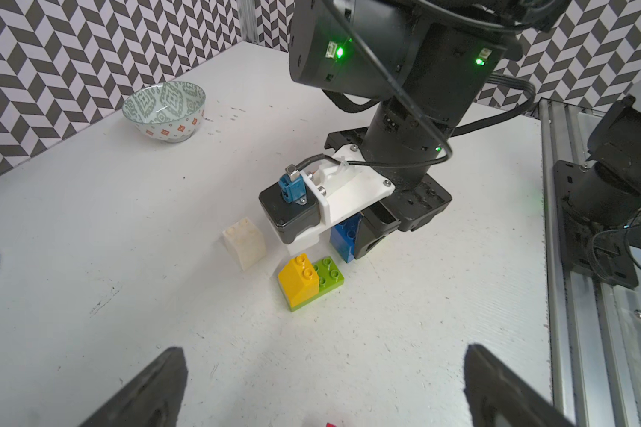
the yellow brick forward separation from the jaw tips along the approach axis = 0.15 m
